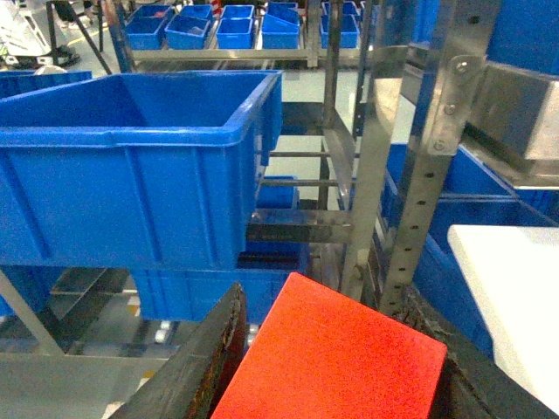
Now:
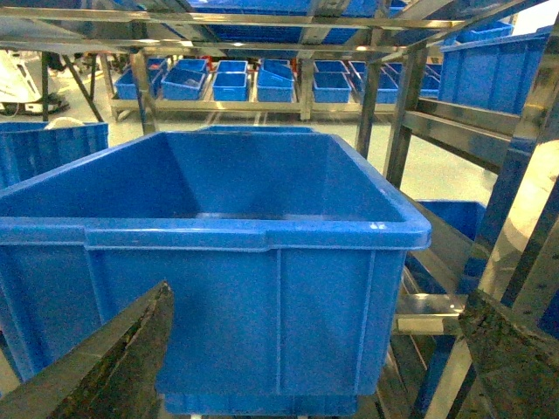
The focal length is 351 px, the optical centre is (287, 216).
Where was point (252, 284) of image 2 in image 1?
[115, 174]
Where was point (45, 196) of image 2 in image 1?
out of view
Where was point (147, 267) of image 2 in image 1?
[35, 161]
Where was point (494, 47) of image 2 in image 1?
out of view
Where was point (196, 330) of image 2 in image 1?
[84, 213]
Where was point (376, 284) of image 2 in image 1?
[208, 174]
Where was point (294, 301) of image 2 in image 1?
[150, 189]
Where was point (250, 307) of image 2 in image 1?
[118, 194]
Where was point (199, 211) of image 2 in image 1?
hidden
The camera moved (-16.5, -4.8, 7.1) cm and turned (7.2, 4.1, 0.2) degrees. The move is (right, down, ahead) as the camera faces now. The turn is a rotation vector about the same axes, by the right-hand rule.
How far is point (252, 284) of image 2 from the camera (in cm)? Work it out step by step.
Match in image 1: (115, 174)
Lens distortion: small
Corrected for the turn = (115, 174) rotated by (-7.2, -4.1, -0.2) degrees = (84, 218)
Shift in x = 84 - 252 = -168 px
Pixels from centre = 84 - 287 = -203 px
Depth = (focal length * move right - pixels from centre * move ahead) / shift = (351 * (-16.5) - (-203) * 7.1) / (-168) = (-5791.5 - (-1441.3)) / (-168) = -4350.2 / (-168) = 25.9 cm
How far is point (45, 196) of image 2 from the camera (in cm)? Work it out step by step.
Match in image 1: out of view, so can't triangulate
Depth ≈ 34.1 cm
